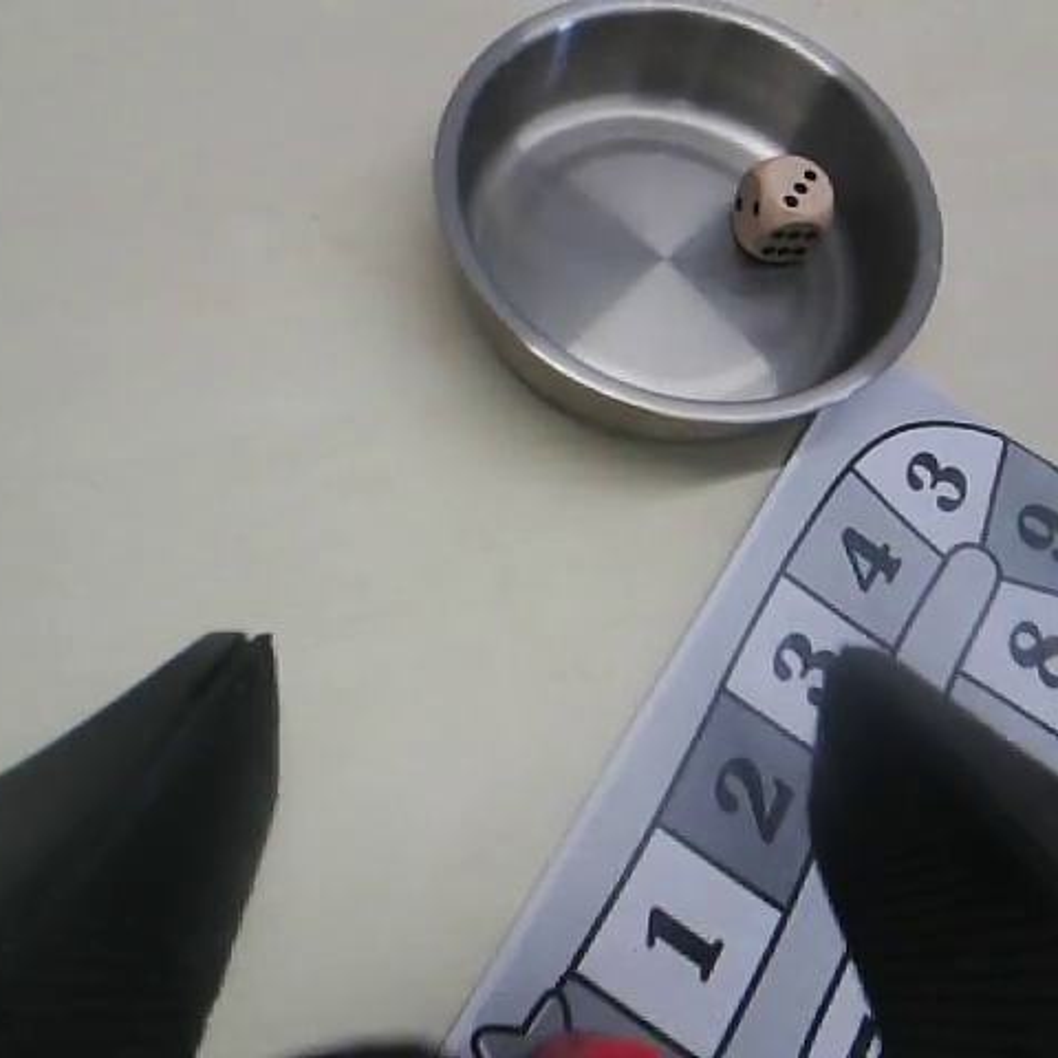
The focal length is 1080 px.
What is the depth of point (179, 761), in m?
0.09
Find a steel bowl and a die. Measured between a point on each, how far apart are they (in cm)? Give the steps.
Steel bowl: pixel (602, 131), depth ≈ 43.2 cm
Die: pixel (783, 203), depth ≈ 39.5 cm
Gap in the image plane ≈ 7.5 cm
Depth gap = 43.2 - 39.5 = 3.7 cm
Total distance = sqrt(gap in the image plane^2 + depth gap^2) = sqrt(7.5^2 + 3.7^2) = 8.4 cm
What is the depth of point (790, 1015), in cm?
30.7
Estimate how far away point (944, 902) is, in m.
0.09
